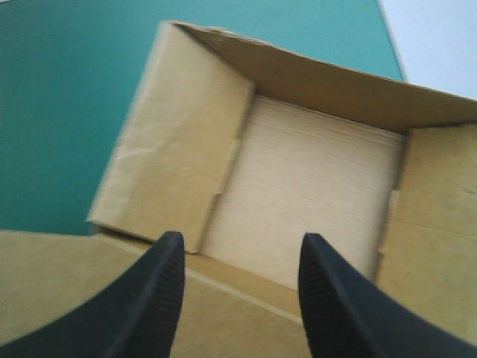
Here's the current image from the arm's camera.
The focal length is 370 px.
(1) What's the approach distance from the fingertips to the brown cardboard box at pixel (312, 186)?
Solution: 23.5 centimeters
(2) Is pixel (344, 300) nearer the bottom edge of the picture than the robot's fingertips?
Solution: yes
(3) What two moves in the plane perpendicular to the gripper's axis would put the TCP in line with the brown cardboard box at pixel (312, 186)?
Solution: right by 7.3 centimeters, down by 8.1 centimeters
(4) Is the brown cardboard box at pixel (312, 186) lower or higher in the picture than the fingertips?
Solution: higher
